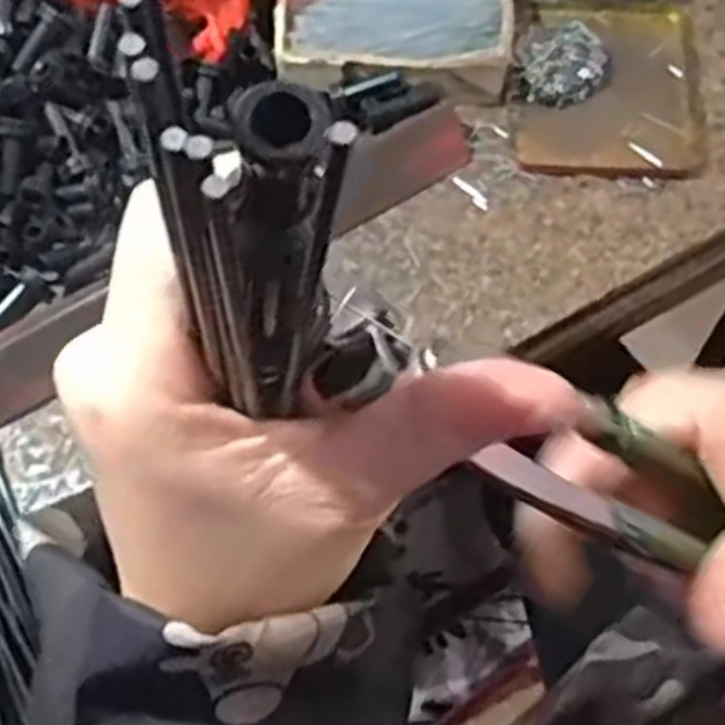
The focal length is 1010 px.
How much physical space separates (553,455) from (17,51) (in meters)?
0.379

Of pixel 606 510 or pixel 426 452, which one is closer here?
pixel 426 452

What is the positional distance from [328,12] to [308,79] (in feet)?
0.188

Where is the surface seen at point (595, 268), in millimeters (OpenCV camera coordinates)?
(121, -49, 528)

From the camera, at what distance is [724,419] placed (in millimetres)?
304

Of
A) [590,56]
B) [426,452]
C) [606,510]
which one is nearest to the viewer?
[426,452]

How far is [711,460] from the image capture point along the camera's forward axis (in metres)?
0.299

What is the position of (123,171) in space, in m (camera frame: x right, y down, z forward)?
(-0.128, -0.102, 0.532)

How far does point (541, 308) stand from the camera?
516mm

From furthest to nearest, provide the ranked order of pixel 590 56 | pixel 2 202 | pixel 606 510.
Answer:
pixel 590 56 > pixel 2 202 > pixel 606 510

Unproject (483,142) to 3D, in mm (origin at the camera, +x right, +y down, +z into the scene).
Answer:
(67, -122, 564)

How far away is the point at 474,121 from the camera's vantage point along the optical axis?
1.873 feet

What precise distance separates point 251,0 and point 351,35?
0.200ft

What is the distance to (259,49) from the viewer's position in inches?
22.49

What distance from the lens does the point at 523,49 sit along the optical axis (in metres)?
0.576

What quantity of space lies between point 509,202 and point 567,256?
43 millimetres

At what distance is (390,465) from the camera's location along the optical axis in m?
0.201

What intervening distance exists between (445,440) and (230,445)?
43mm

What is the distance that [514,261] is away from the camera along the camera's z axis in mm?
530

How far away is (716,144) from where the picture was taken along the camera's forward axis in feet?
1.839

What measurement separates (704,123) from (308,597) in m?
0.446

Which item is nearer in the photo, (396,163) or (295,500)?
(295,500)
